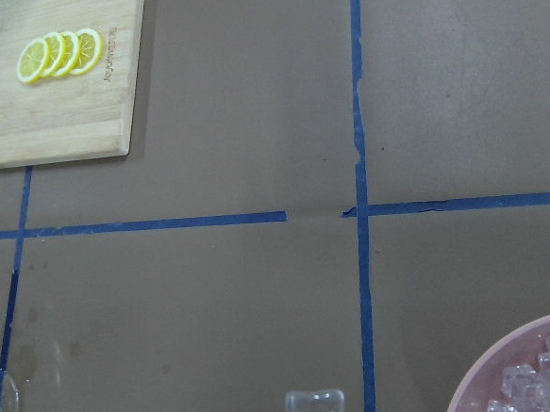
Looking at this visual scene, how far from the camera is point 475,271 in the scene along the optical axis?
1.169ft

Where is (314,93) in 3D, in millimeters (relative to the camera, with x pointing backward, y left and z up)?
(-439, -40, 113)

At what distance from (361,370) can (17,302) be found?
387 millimetres

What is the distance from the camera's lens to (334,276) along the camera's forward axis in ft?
1.282

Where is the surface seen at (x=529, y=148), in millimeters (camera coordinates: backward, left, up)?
(-366, -214, 48)

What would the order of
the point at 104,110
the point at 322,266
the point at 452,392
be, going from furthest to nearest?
the point at 104,110, the point at 322,266, the point at 452,392

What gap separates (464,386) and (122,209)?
371 millimetres

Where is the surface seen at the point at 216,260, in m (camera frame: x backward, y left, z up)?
(-0.430, 0.058, -0.054)

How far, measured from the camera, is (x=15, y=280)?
501 millimetres

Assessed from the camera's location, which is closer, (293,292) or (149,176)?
(293,292)

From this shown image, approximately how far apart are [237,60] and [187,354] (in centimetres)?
30.9

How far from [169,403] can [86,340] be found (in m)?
0.116

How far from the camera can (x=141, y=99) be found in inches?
19.85

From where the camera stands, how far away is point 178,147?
47.4 centimetres

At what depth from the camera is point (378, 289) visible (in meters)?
0.376

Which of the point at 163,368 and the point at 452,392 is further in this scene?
the point at 163,368

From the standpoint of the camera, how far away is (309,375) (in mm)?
377

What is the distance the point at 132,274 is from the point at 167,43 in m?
0.268

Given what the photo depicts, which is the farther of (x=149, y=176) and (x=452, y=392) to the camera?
(x=149, y=176)

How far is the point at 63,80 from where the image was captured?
527 mm

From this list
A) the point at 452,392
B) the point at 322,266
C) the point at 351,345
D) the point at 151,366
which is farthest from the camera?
the point at 151,366

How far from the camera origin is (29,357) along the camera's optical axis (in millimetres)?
470

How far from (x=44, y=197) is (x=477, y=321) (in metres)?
0.476
